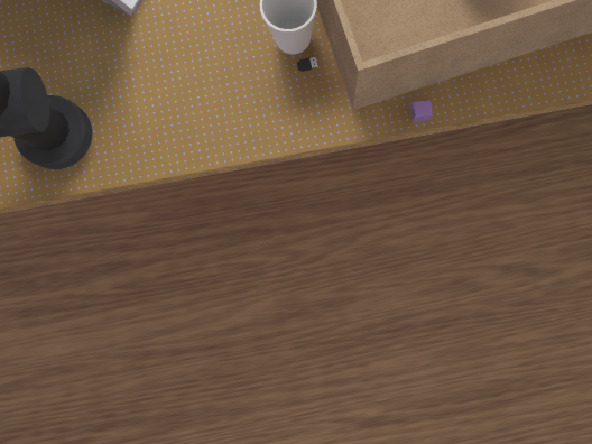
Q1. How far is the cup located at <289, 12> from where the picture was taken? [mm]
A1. 887 mm

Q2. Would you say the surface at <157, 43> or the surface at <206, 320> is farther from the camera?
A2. the surface at <206, 320>

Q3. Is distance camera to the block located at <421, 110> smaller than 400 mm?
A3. no

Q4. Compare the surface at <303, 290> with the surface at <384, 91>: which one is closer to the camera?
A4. the surface at <384, 91>

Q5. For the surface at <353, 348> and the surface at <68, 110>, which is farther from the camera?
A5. the surface at <353, 348>

